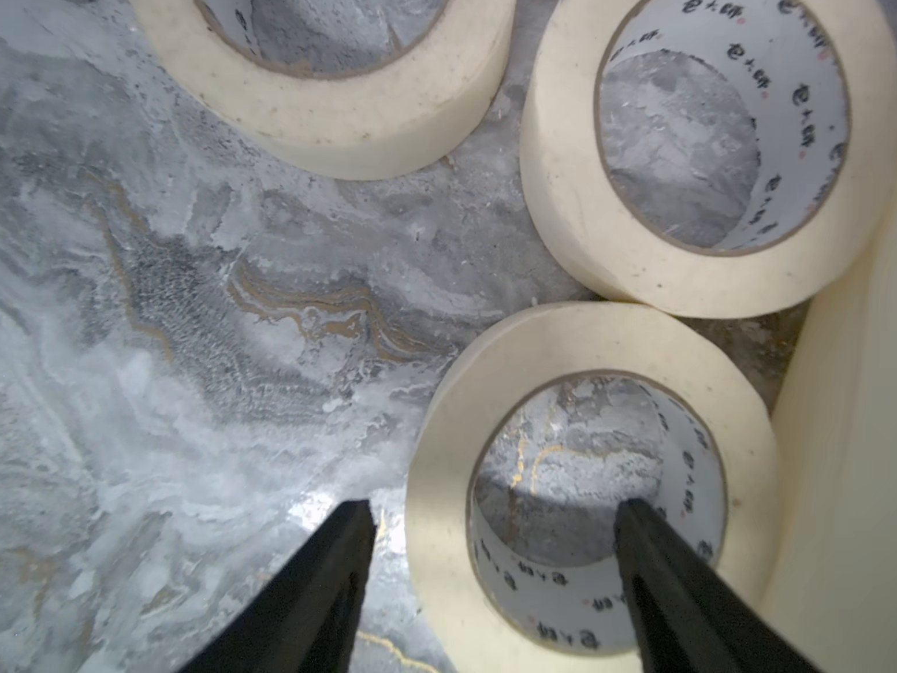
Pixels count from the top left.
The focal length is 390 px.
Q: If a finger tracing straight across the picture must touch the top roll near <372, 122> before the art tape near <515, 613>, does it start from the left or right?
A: left
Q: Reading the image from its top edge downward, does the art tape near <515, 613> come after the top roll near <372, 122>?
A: yes
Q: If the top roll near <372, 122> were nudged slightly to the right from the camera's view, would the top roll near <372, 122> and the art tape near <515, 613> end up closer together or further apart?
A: closer together
